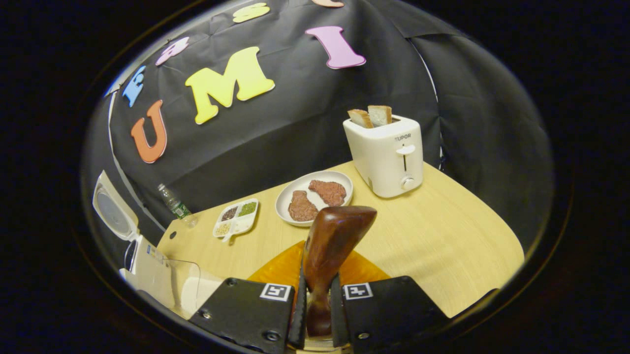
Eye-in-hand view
Depth to the white toaster at x=386, y=152, please. A rough figure will do. Say it as you would aloud. twenty-five centimetres
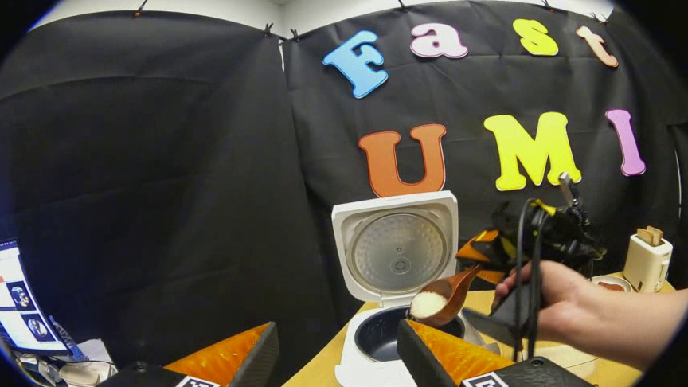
Depth to pixel x=315, y=308, please. A rough figure will do. Say it as you would aloud. ninety centimetres
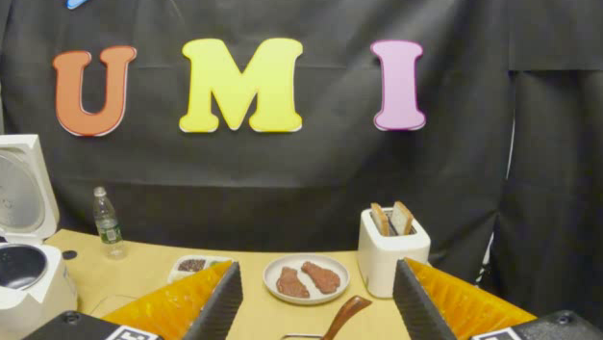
Depth to pixel x=186, y=108, please. A rough figure will do. Say it as you would aloud. eighty-four centimetres
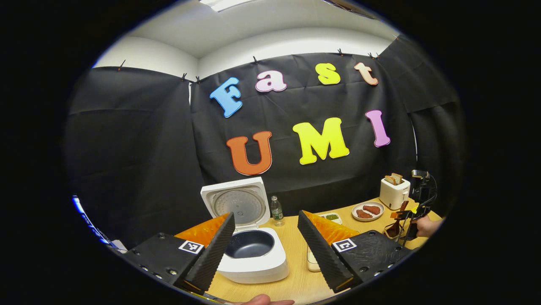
Depth to pixel x=219, y=57, please. A rough figure will do. Say it as you would aloud. one hundred seven centimetres
